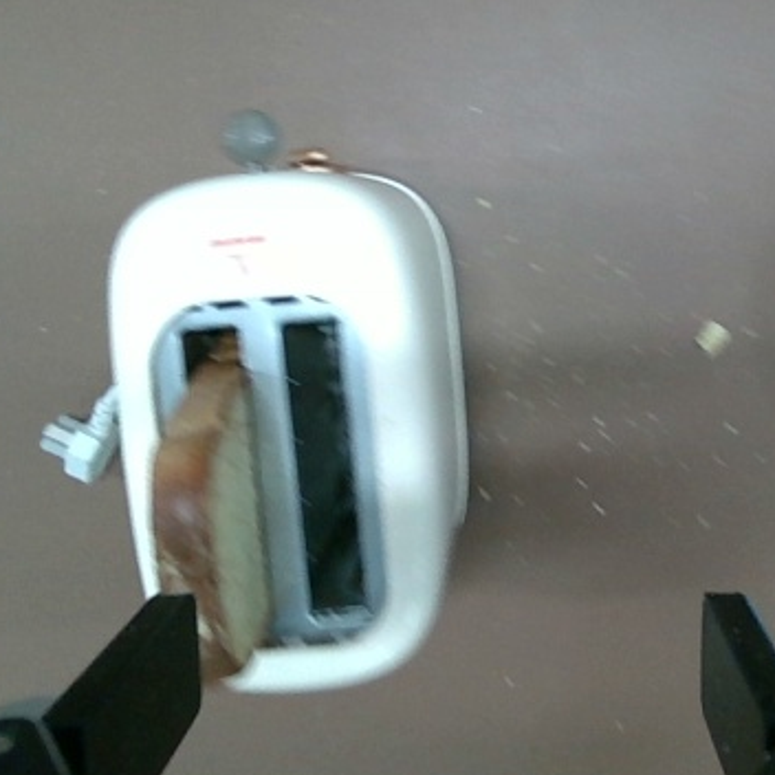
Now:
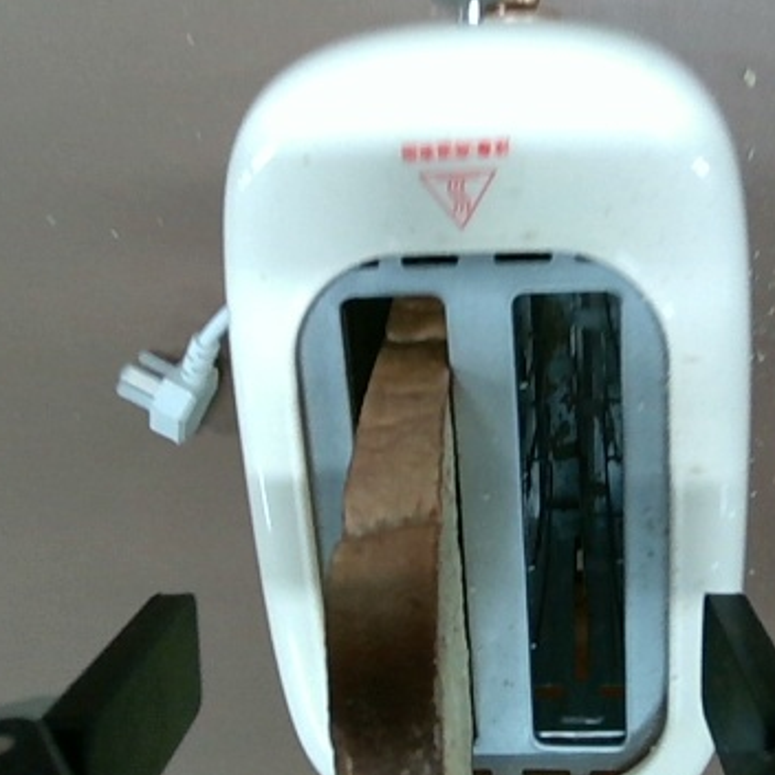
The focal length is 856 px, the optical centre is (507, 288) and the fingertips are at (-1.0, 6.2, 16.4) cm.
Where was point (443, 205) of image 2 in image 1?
[234, 272]
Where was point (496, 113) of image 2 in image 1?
[262, 219]
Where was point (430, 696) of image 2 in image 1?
[203, 501]
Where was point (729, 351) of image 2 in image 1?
[409, 350]
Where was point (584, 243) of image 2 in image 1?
[315, 290]
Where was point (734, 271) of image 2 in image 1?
[407, 303]
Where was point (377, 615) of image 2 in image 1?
[179, 465]
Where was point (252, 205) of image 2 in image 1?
[124, 278]
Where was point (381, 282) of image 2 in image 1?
[202, 320]
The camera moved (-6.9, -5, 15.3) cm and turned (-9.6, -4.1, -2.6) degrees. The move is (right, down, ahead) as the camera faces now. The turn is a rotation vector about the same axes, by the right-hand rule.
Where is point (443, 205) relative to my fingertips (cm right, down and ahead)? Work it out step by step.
In image 1: (234, 272)
Lens distortion: small
Without the rotation = (234, 272) rotated by (9.6, 4.1, 2.6) degrees = (300, 117)
Parallax in x = 300 - 443 = -143 px
Pixels from centre = 300 - 507 = -207 px
Depth = (focal length · move right - pixels from centre · move ahead) / parallax = (856 · (-6.9) - (-207) · 15.3) / (-143) = (-5906.4 - (-3167.1)) / (-143) = -2739.3 / (-143) = 19.2 cm
Right of the camera = (x - centre x) · depth / focal length = (443 - 507) · 19.2 / 856 = -1.4 cm
Down from the camera = (y - centre y) · depth / focal length = (205 - 288) · 19.2 / 856 = -1.9 cm
Offset = (right, down, depth) - fingertips = (-1.4, -1.9, 19.2) - (-1.0, 6.2, 16.4) = (-0.4, -8.1, 2.8) cm
Between the fingers? no
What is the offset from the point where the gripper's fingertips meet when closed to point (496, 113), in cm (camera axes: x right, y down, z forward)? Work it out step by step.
In image 1: (262, 219)
Lens distortion: small
Without the rotation = (262, 219) rotated by (9.6, 4.1, 2.6) degrees = (328, 64)
Parallax in x = 328 - 496 = -168 px
Pixels from centre = 328 - 507 = -179 px
Depth = (focal length · move right - pixels from centre · move ahead) / parallax = (856 · (-6.9) - (-179) · 15.3) / (-168) = (-5906.4 - (-2738.7)) / (-168) = -3167.7 / (-168) = 18.9 cm
Right of the camera = (x - centre x) · depth / focal length = (496 - 507) · 18.9 / 856 = -0.2 cm
Down from the camera = (y - centre y) · depth / focal length = (113 - 288) · 18.9 / 856 = -3.9 cm
Offset = (right, down, depth) - fingertips = (-0.2, -3.9, 18.9) - (-1.0, 6.2, 16.4) = (0.8, -10.1, 2.5) cm
Between the fingers? no
